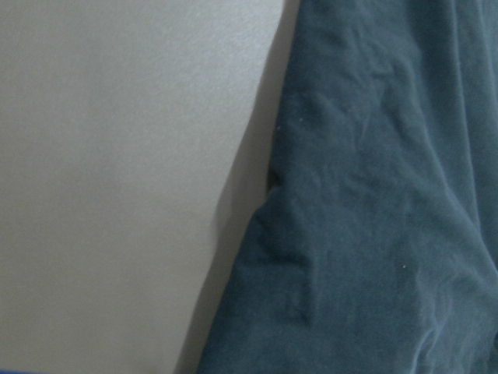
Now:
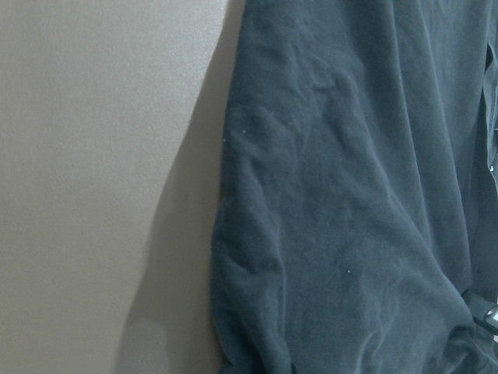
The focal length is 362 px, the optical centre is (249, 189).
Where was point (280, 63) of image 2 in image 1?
[340, 48]
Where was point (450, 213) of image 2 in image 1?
out of view
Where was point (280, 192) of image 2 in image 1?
[338, 183]
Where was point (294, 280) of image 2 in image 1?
[350, 275]
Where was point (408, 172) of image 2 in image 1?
[461, 164]
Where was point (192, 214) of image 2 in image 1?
[250, 205]
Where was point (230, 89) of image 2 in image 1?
[289, 76]
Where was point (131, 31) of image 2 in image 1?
[194, 13]
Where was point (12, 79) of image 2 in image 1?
[79, 63]
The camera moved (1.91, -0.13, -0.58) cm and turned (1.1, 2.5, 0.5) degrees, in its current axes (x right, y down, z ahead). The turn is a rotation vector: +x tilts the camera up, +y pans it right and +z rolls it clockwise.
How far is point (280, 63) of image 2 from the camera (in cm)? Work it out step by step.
Match in image 1: (340, 48)
Lens distortion: small
Without the rotation = (340, 48) rotated by (-1.1, -2.5, -0.5) degrees = (322, 57)
Shift in x = 322 − 280 = 42 px
Pixels from centre = 322 − 249 = 73 px
Depth = (focal length × move right − pixels from centre × move ahead) ÷ shift = (362 × 1.91 − 73 × (-0.58)) ÷ 42 = (691.42 − (-42.34)) ÷ 42 = 733.76 ÷ 42 = 17.5 cm
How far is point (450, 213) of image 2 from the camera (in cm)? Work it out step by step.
Match in image 1: out of view, so can't triangulate
Estimated depth ≈ 28.4 cm
